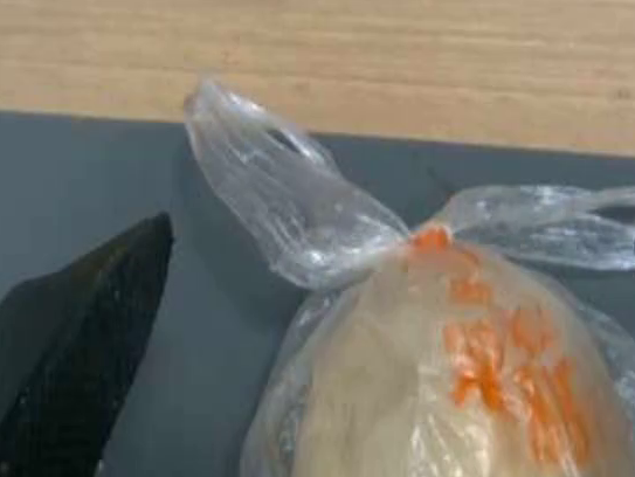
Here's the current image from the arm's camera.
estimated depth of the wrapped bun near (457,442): 97 mm
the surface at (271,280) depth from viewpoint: 183 mm
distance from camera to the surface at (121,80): 240 mm
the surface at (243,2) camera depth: 265 mm
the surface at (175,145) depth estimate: 217 mm
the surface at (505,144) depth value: 208 mm
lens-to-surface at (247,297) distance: 180 mm
